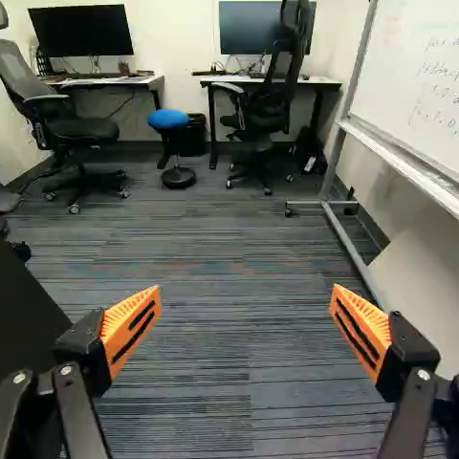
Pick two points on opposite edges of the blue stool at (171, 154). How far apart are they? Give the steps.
Real size ≈ 61.8 cm
Edge pixels: (167, 109), (175, 188)
Size in pixels = sqrt((175 - 167)^2 + (188 - 109)^2) = 79 px
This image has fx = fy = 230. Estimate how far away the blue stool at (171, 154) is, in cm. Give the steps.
Depth = focal length * real size / size in pixels = 230 * 61.8 / 79 = 179.9 cm
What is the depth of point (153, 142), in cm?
277.6
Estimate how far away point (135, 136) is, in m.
2.710
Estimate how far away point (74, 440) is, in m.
0.077
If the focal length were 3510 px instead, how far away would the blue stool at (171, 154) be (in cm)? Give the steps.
Depth = focal length * real size / size in pixels = 3510 * 61.8 / 79 = 2745.8 cm
